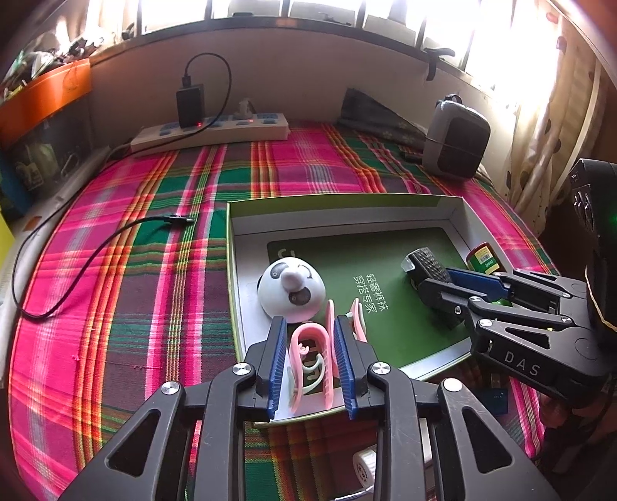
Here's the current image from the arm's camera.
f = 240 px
Is the white round gadget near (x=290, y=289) thinner than 3 cm across?
1: Yes
2: No
2
the spot where the white round gadget near (x=290, y=289) is: what camera-relative move (left/right, up/down, forward/back) gets the pink clip near (x=307, y=331) there?
1: 1 cm to the left, 2 cm down, 1 cm forward
2: 1 cm to the left, 2 cm up, 1 cm forward
2
